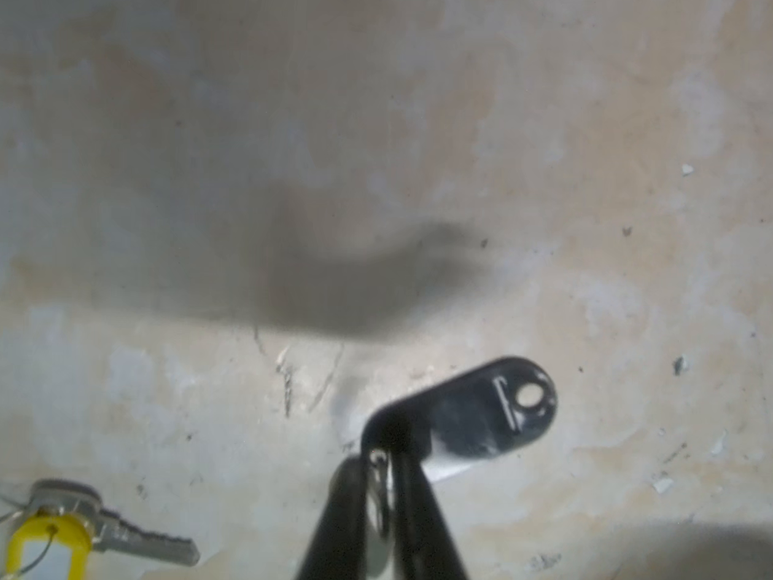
<question>If the gripper must move toward the silver key at pixel (x=56, y=496), should it shift left or right in this view? Answer in JSON.</question>
<answer>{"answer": "left"}</answer>
<question>Suppose someone nudged the silver key at pixel (x=56, y=496) farther from the gripper. In the camera's view, would it shift left or right? Answer in JSON.</question>
<answer>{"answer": "left"}</answer>
